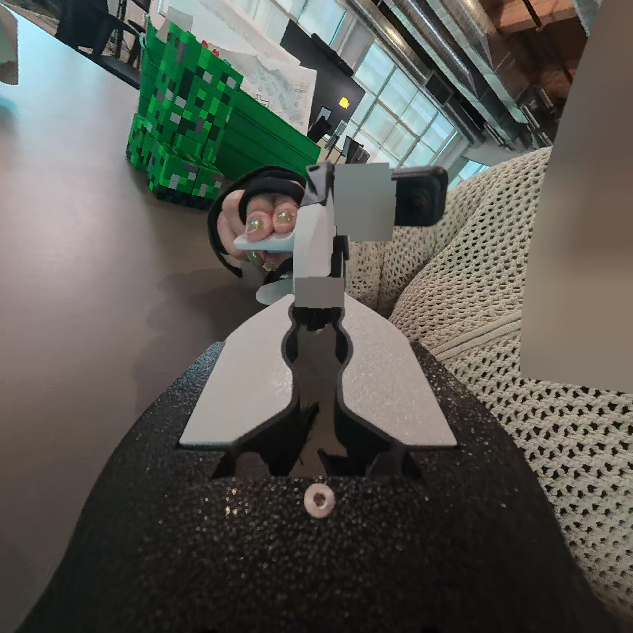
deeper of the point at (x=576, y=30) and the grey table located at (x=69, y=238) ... The point at (x=576, y=30).
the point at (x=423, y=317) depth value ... 29 centimetres.
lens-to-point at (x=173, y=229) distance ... 27 centimetres.
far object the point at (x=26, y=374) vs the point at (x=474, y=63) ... The point at (x=474, y=63).
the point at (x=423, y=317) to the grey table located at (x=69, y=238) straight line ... 31 centimetres.
